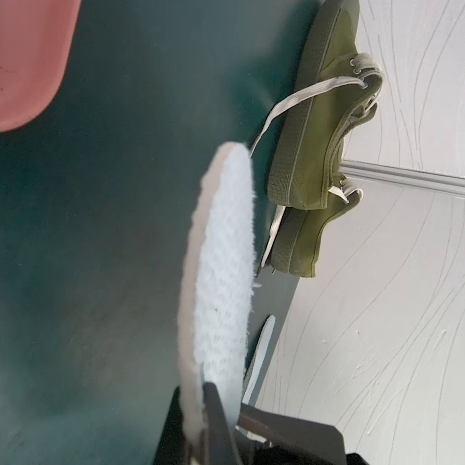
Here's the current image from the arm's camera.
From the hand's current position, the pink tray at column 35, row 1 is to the left.
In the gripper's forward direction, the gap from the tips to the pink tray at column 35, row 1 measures 0.076 m.
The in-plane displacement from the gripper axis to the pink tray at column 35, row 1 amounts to 0.059 m to the left and 0.110 m up.
